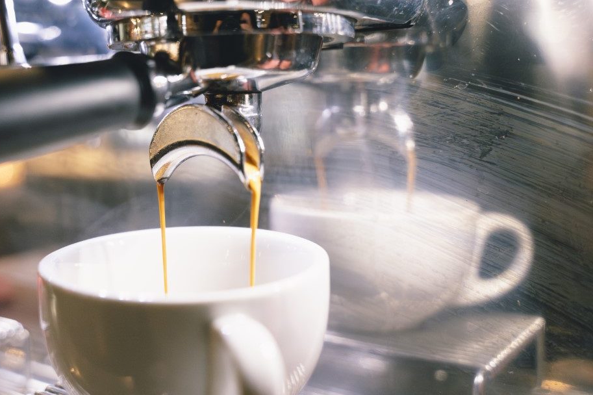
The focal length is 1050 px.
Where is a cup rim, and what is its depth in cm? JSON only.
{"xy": [194, 295], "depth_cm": 34.2}
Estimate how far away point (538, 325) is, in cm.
40.3
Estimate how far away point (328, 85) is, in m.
0.451
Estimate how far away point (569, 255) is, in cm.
39.4
